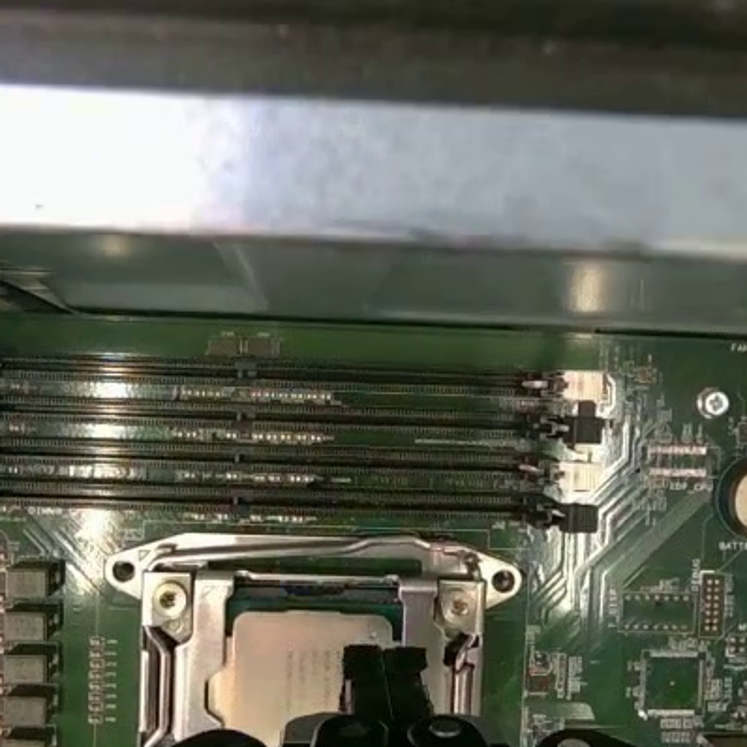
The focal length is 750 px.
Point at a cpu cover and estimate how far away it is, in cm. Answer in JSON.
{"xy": [303, 567], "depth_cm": 18.2}
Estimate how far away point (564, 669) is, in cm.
18.8
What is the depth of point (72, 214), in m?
0.035
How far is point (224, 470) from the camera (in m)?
0.182
